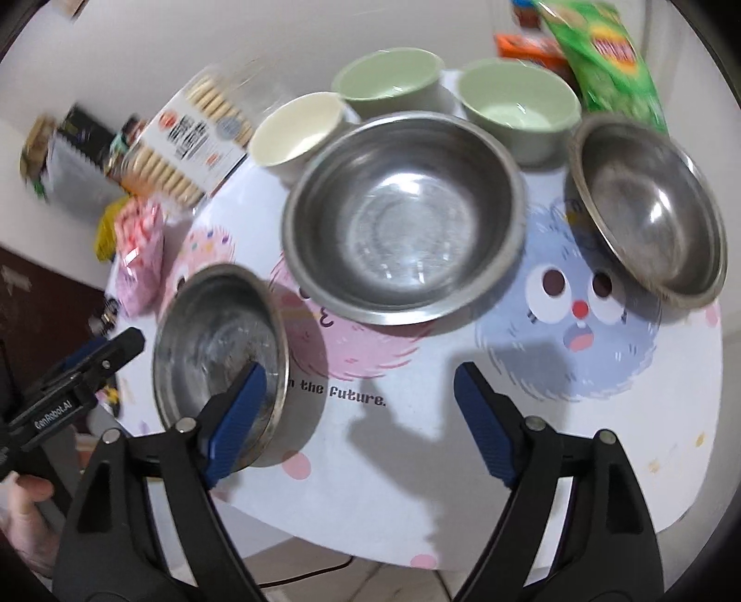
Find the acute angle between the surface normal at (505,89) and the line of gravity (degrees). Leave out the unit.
79
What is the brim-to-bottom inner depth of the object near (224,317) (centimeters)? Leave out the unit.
5
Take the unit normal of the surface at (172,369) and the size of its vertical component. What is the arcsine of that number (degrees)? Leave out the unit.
29
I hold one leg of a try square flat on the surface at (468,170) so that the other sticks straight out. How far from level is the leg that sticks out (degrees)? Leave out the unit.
32
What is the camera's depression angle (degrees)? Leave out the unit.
66
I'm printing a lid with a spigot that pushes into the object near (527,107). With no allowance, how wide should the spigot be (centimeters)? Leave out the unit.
11
